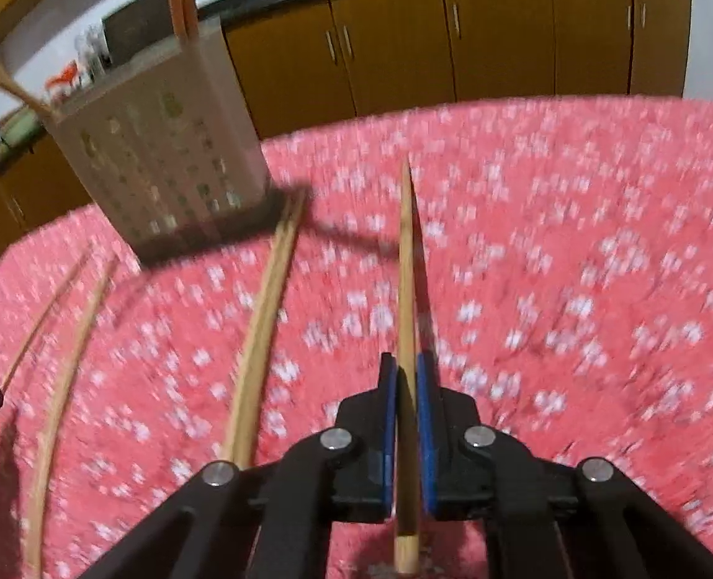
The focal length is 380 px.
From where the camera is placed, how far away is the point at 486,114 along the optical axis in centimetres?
31.4

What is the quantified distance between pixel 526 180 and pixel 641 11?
155.9cm

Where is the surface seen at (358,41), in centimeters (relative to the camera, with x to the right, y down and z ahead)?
(-1.8, -83.3, 109.7)

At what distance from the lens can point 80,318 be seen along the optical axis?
0.260 m

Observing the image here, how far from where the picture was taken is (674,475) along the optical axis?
9.6 centimetres

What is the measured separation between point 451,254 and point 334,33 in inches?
47.59

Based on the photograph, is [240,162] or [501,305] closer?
[501,305]

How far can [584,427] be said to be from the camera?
0.124m

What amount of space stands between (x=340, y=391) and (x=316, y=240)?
0.110m

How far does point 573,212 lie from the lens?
0.204m

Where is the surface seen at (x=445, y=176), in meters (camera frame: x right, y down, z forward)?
(0.063, -0.081, 0.259)

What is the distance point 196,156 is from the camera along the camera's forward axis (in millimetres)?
217

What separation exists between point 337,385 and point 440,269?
0.083 metres

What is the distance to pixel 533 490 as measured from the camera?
0.059 meters

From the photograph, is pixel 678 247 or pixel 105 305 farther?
pixel 105 305

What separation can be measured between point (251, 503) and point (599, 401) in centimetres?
13.5

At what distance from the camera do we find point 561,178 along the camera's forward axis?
0.230 meters

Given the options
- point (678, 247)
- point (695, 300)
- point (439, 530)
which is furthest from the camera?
point (678, 247)

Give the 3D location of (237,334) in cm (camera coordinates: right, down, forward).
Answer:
(-6.7, 2.5, 20.6)

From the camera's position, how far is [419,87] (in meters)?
1.229

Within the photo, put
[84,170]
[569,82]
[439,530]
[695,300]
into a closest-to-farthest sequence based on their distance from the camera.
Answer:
[439,530] < [695,300] < [84,170] < [569,82]

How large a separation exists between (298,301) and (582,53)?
1.536m

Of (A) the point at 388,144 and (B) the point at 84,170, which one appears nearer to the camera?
(B) the point at 84,170
